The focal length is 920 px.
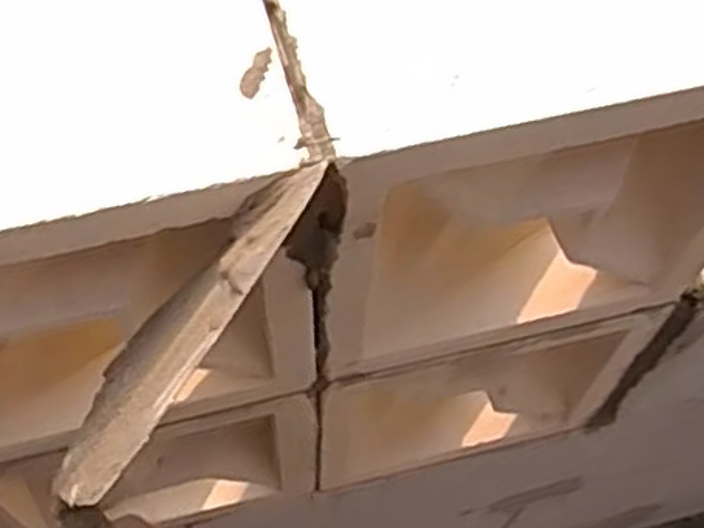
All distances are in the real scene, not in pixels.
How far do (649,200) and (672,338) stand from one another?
173 millimetres

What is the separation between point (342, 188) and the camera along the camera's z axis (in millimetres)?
316

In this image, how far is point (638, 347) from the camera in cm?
54.8

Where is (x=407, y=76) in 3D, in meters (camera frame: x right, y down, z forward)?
(0.019, -0.064, 0.317)

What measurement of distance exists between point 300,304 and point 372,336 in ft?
0.248

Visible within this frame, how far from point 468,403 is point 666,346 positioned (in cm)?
13.6

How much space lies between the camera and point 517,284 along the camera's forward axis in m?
0.475

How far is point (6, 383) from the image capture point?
421 millimetres

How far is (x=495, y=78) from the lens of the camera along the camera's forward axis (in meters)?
0.320

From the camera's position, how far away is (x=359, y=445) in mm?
622

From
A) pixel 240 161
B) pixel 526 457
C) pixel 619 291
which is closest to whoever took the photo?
pixel 240 161

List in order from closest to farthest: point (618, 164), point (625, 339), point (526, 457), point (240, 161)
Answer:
point (240, 161)
point (618, 164)
point (625, 339)
point (526, 457)

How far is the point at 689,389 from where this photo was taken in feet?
2.222

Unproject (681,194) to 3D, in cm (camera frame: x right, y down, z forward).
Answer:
(13.9, -3.0, 39.8)

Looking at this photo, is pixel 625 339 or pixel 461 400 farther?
pixel 461 400

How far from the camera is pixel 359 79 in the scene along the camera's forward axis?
0.317 m

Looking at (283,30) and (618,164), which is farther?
(618,164)

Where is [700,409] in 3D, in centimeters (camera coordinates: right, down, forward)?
(25.5, 10.6, 69.9)

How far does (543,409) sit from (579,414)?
0.031 metres

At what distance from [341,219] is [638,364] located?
12.30 inches

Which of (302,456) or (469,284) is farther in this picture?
(302,456)

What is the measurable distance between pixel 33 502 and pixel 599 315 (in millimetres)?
320

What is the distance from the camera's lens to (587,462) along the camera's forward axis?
2.590 feet
